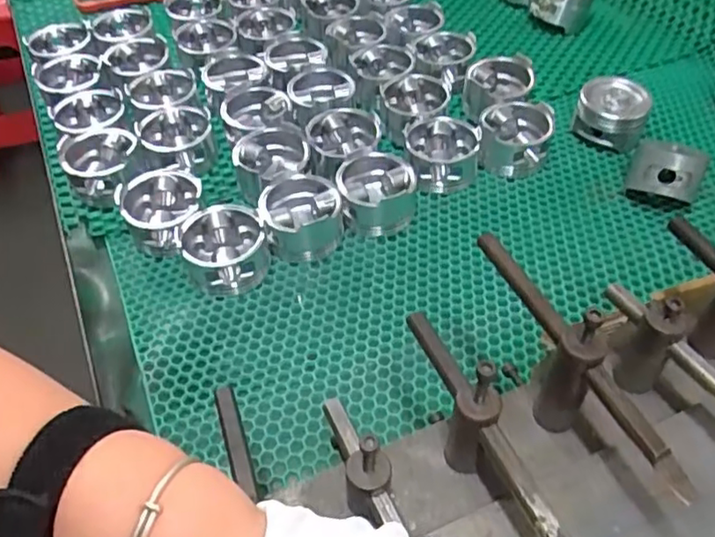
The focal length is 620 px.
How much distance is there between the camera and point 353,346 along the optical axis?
1.798 ft

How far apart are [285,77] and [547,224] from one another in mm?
357

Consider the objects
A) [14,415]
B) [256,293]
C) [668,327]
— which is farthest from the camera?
[256,293]

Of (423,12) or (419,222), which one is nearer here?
(419,222)

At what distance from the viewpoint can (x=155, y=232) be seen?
60.1 centimetres

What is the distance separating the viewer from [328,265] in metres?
0.61

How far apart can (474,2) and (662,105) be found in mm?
359

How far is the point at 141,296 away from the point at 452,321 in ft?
0.96

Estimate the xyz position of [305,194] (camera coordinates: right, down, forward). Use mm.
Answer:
(-53, -76, 640)

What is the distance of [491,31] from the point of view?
0.96 meters

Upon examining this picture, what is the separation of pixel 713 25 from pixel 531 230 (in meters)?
0.49

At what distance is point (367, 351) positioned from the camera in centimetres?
54.4

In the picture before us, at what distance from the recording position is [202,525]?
0.24 meters

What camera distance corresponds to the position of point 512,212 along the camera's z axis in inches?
26.12

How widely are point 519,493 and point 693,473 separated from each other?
123mm

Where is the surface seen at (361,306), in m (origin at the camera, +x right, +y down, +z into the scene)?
(0.004, 0.036, 0.580)

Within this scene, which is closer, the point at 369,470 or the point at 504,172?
the point at 369,470

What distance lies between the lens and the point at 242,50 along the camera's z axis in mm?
806

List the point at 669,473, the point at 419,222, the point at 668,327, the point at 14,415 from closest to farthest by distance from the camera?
1. the point at 14,415
2. the point at 669,473
3. the point at 668,327
4. the point at 419,222

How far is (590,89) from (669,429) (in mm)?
487

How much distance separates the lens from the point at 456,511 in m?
0.33

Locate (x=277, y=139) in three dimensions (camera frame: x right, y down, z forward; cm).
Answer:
(-8.7, -14.0, 67.8)

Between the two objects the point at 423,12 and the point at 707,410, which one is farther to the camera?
the point at 423,12
